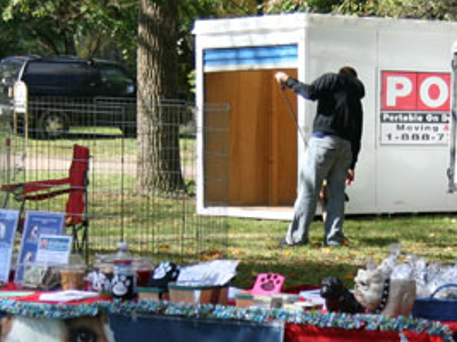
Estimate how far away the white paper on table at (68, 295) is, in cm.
532.8
